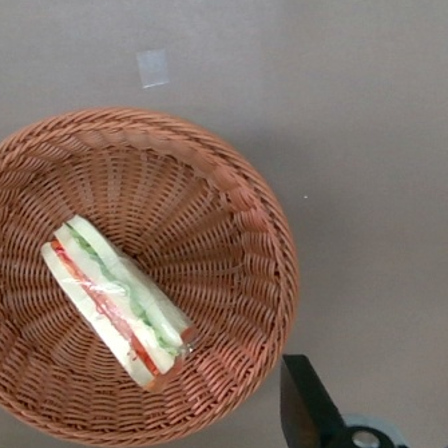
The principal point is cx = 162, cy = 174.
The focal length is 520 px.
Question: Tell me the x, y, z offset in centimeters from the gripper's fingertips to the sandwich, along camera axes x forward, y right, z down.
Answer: (20.5, 0.0, 5.9)

